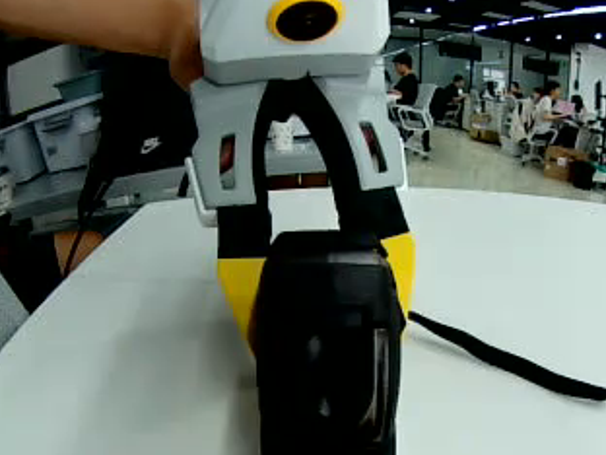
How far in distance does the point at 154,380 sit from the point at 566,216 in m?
0.475

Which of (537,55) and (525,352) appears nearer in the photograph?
(525,352)

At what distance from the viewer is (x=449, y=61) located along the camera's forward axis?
222.67 inches

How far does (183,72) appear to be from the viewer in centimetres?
19.9

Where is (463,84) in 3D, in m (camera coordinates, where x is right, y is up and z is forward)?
(2.309, 2.260, 5.629)

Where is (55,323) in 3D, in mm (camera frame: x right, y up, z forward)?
(-180, -59, 253)

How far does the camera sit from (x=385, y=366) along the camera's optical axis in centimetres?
10.6

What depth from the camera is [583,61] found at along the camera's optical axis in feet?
15.478

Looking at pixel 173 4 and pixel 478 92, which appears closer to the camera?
pixel 173 4

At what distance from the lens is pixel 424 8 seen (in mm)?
5496

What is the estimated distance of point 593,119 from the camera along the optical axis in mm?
4214

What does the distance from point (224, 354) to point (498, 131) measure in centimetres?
584.6

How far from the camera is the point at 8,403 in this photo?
17.5cm

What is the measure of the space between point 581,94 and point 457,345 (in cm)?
638.8

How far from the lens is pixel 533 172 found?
13.809 ft

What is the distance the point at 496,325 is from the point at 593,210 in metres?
0.381

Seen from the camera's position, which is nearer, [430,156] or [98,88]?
[98,88]

